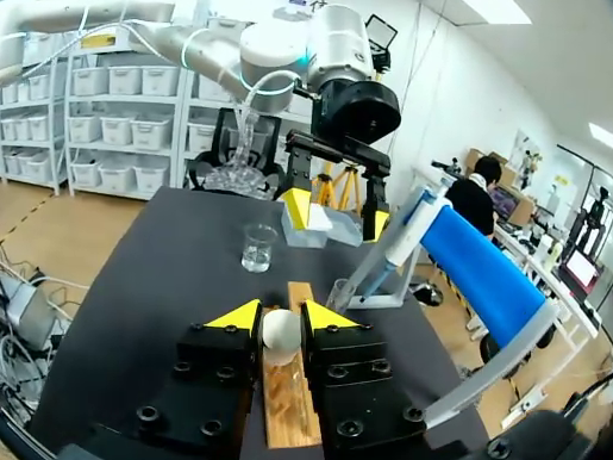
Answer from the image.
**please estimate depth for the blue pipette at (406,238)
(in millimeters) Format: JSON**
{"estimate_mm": 341}

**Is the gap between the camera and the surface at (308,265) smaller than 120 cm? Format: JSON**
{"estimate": true}

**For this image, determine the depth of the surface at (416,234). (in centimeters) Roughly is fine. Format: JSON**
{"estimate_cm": 34}

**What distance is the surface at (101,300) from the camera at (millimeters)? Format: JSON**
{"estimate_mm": 313}

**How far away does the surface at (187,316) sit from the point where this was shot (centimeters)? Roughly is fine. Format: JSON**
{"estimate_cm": 37}

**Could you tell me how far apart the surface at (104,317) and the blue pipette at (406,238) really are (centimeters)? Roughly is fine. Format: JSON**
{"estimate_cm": 49}

